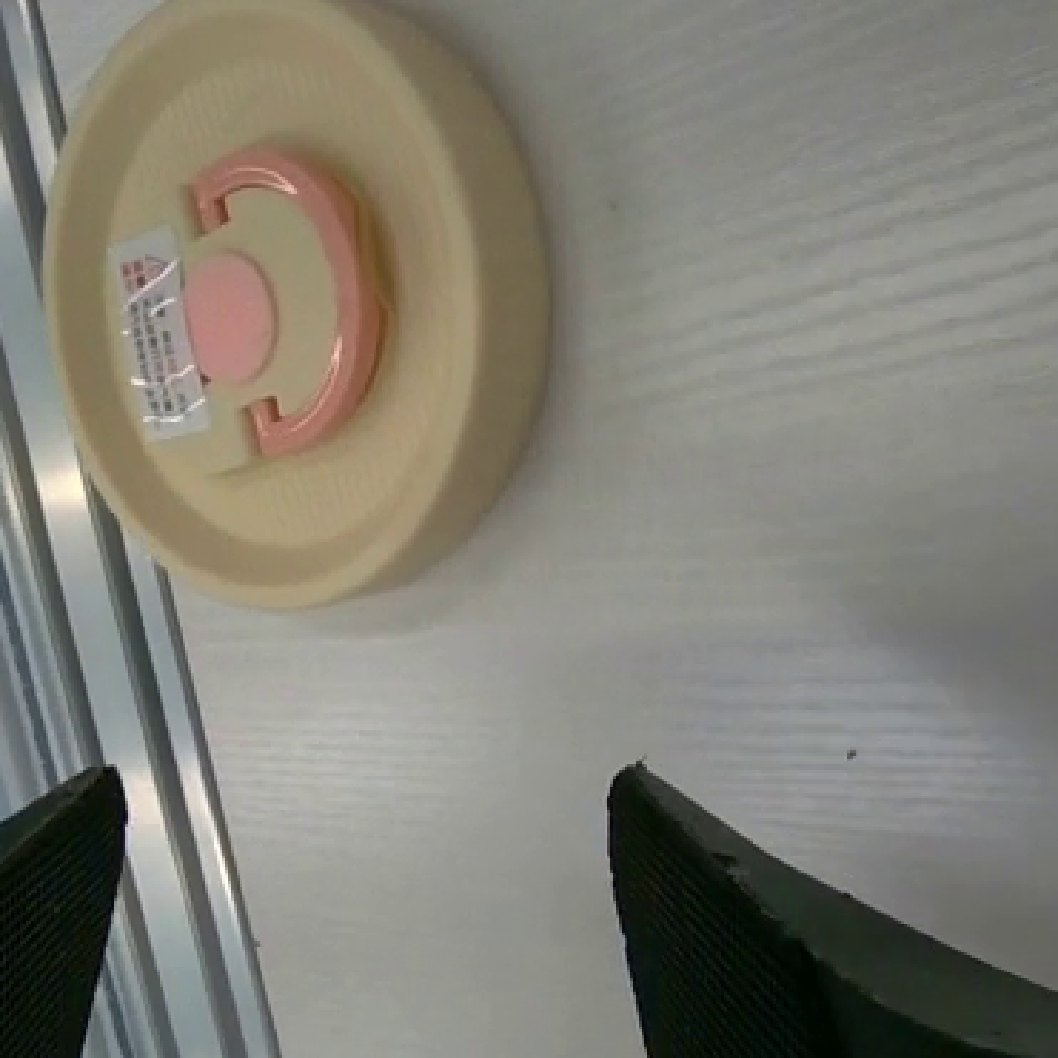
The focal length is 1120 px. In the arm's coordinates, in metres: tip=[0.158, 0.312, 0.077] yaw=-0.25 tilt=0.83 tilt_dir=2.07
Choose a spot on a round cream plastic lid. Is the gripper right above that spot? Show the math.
Round cream plastic lid: pixel (295, 249)
Going straight down, the gripper lands at: (592, 659)
Error right in the picture ~ -0.054 m
Error up in the picture ~ 0.071 m
Picture right, in the arm's axes = (cos(yaw), sin(yaw)) = (cos(-0.25), sin(-0.25)) = (0.969, -0.247)
Picture up, in the arm's axes = (-sin(yaw), cos(yaw)) = (0.247, 0.969)
Move = error right * picture right + error up * picture up = -0.054 * (0.969, -0.247) + 0.071 * (0.247, 0.969) = (-0.035, 0.082) m
New position = tip + move = (0.158, 0.312) + (-0.035, 0.082) = (0.123, 0.394) m
Distance to move = sqrt((-0.035)**2 + 0.082**2) = 0.089 m
Lined up (within 0.02 m)? 0.089 >= 0.02, so no
